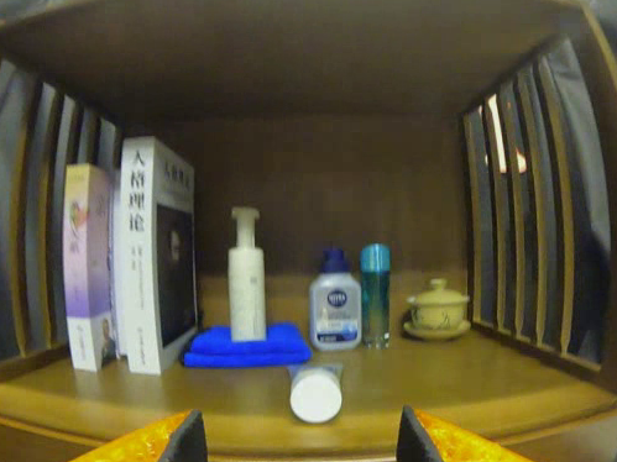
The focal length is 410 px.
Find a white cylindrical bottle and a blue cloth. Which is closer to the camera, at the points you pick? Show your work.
White cylindrical bottle: at (245, 257), depth ≈ 46.9 cm
Blue cloth: at (212, 350), depth ≈ 40.3 cm
Compare the depths: 40.3 < 46.9
Closer to the camera: blue cloth
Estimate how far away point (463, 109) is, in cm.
52.0
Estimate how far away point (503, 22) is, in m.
0.275
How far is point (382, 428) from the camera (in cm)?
25.4
